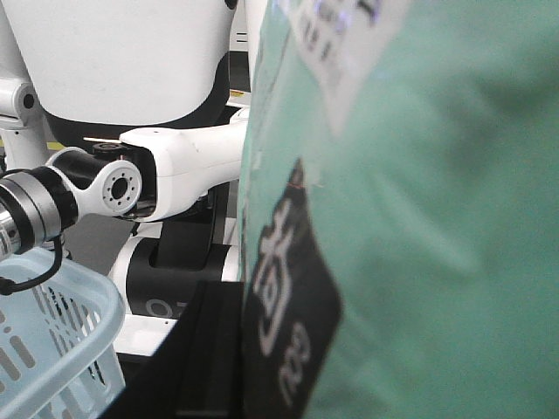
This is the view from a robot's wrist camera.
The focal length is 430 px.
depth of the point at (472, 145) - 5.4 cm.
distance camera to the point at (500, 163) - 5.3 cm.
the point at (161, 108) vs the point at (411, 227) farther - The point at (161, 108).
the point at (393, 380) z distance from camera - 6.1 cm.
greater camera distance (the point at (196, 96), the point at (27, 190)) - The point at (196, 96).
